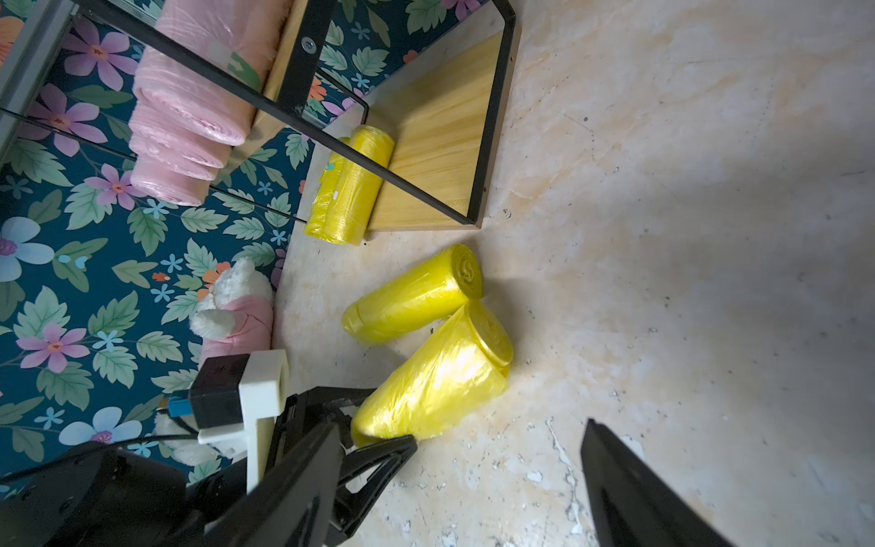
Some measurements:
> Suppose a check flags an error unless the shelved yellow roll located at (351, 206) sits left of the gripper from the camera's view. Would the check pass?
yes
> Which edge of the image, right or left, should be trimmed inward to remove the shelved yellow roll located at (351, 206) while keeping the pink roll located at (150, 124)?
right
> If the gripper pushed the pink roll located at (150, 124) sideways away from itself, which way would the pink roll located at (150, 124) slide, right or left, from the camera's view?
left
